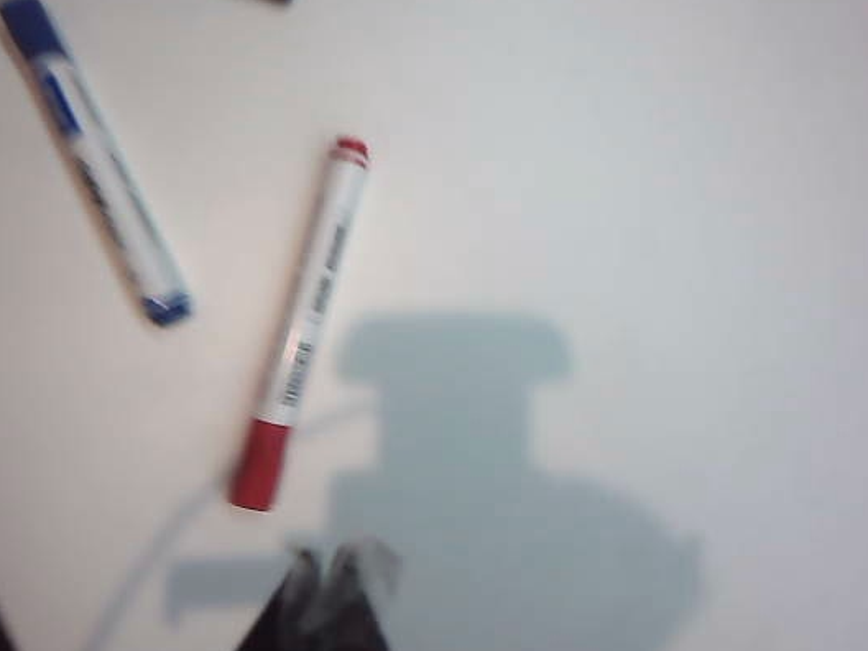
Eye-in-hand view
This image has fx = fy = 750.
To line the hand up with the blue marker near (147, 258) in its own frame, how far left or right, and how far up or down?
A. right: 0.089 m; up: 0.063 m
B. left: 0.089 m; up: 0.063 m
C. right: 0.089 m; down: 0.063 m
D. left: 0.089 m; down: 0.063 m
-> D
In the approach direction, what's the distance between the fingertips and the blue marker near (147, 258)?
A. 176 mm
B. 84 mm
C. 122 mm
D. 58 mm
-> A
